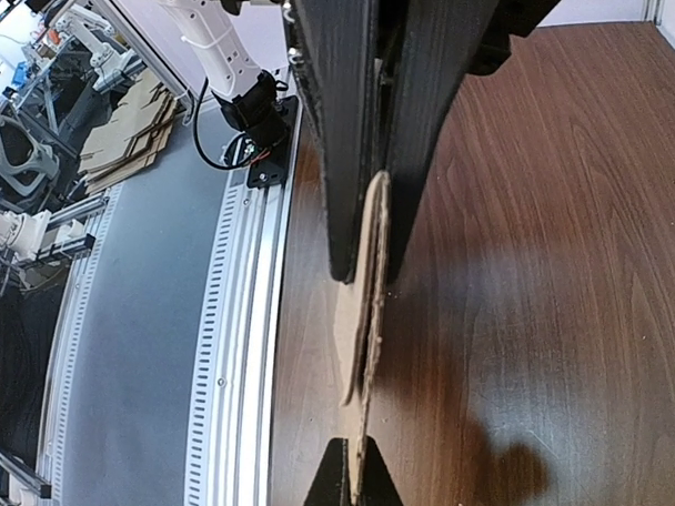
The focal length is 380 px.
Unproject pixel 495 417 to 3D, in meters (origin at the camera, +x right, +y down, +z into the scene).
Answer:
(0.157, 0.165, 0.328)

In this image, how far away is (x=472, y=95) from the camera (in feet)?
1.71

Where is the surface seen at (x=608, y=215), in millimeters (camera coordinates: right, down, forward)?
(321, -44, 364)

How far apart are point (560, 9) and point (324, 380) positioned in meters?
0.71

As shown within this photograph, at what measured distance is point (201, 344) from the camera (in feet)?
1.61

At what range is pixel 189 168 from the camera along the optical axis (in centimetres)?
68.8

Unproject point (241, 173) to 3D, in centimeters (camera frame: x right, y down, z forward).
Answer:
(-16.3, -13.4, 61.6)

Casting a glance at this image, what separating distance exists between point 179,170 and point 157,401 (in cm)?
44.3

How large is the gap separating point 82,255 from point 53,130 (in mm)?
2560

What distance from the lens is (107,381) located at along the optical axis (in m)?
0.53

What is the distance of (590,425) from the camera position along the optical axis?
0.933 feet

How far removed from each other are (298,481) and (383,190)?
0.41 meters

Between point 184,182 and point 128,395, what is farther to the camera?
point 184,182

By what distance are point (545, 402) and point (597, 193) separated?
25.6cm

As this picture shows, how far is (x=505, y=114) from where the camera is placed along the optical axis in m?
0.48

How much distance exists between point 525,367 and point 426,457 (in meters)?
0.14

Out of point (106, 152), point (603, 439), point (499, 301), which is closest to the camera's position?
point (603, 439)

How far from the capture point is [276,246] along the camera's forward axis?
520 millimetres

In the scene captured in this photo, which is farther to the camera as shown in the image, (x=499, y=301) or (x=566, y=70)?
(x=566, y=70)

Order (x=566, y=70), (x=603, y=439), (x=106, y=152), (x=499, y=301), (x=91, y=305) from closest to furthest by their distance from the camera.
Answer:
(x=603, y=439) < (x=499, y=301) < (x=566, y=70) < (x=91, y=305) < (x=106, y=152)

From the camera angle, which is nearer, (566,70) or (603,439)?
(603,439)

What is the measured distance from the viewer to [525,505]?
273 mm

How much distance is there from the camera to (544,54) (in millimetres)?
505
